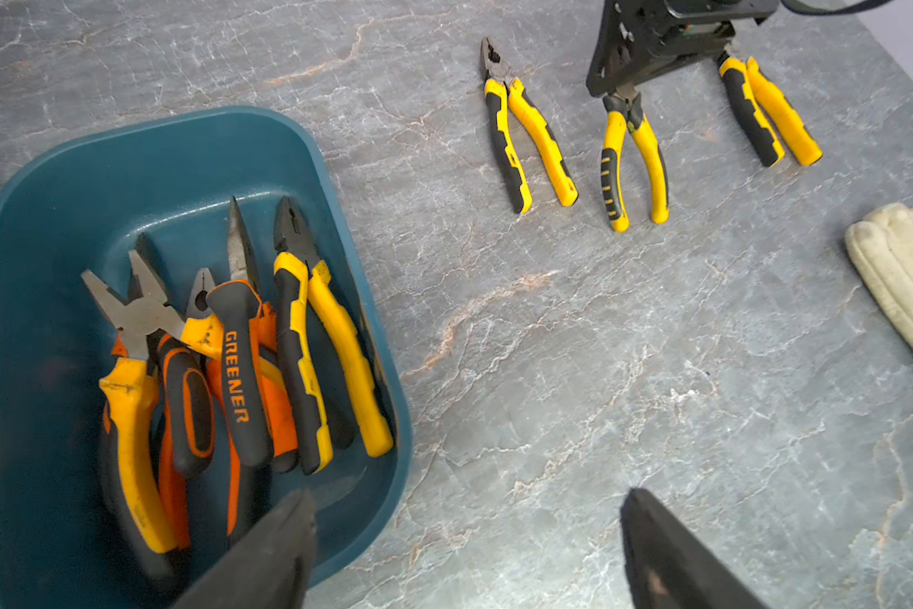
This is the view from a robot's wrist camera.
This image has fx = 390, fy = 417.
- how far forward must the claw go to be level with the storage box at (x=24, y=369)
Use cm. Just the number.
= 8.2
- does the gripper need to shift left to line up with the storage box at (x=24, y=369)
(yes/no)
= Yes.
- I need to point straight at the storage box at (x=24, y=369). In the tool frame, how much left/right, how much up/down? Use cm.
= 20.1 left and 2.2 down
